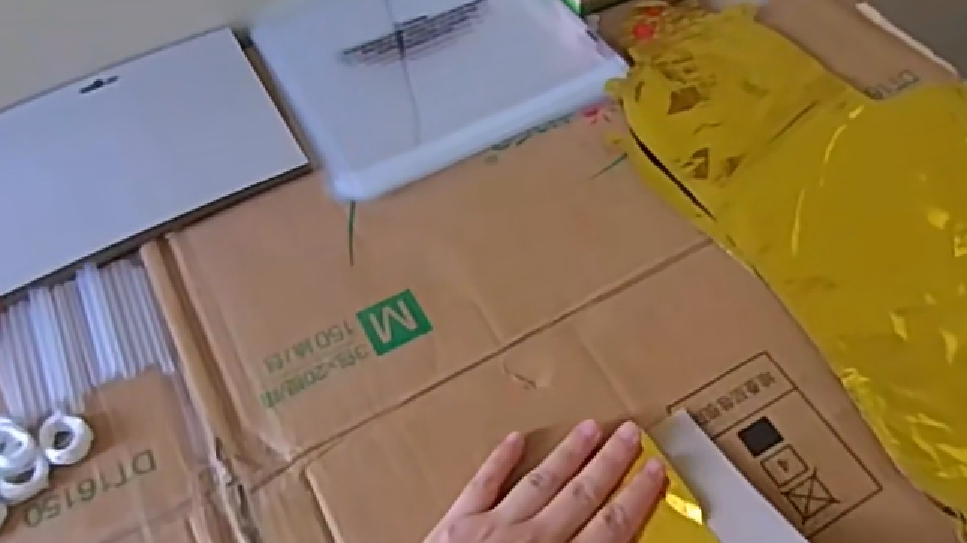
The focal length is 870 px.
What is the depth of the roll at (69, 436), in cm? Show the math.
Edges: (37, 438), (94, 438)
Actual size ≈ 2.9 cm
Apparent size = 94 - 37 = 57 px
Distance from the camera = focal length × actual size / apparent size = 870 × 2.9 / 57 = 44.3 cm
